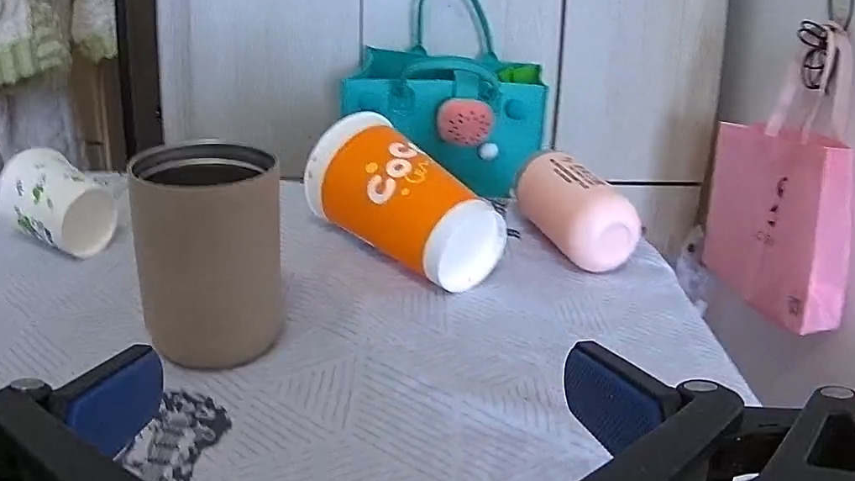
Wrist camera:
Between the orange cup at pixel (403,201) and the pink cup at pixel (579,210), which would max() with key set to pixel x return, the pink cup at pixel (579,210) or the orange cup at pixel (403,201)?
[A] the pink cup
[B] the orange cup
A
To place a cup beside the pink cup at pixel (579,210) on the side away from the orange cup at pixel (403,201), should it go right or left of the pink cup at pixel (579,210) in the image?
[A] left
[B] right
B
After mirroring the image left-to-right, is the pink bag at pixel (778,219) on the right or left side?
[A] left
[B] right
A
